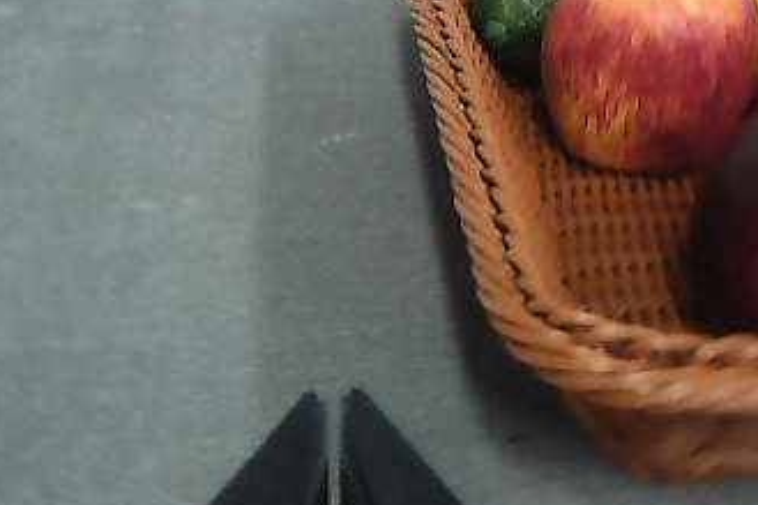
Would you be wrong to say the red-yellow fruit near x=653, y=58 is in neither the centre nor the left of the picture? no
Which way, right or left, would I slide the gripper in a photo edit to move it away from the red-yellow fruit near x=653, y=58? left
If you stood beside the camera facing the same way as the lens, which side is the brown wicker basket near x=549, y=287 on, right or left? right
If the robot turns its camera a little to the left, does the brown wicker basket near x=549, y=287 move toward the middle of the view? no
